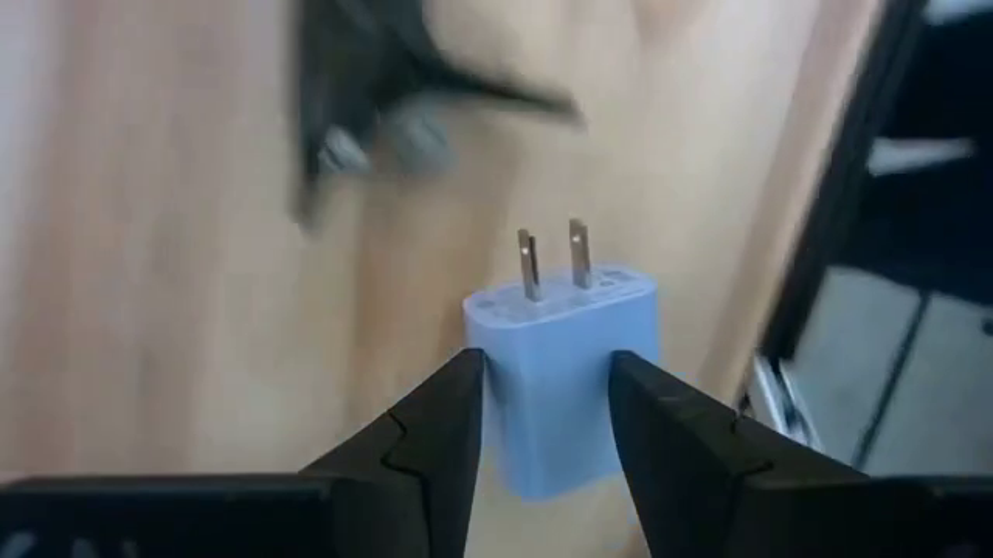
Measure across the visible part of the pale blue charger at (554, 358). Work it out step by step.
Actual span ≈ 3.5 cm
Endpoints: (489, 377), (659, 328)
Span in the image = √((659 − 489)² + (377 − 328)²) = 177 px
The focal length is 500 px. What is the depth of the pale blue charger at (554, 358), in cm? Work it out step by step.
Depth = focal length × actual span / span in the image = 500 × 3.5 / 177 = 9.9 cm
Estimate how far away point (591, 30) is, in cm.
8.3
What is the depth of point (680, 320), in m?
0.103
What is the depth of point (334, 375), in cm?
9.0
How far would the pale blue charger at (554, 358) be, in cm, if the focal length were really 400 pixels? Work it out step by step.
Depth = focal length × actual span / span in the image = 400 × 3.5 / 177 = 7.9 cm
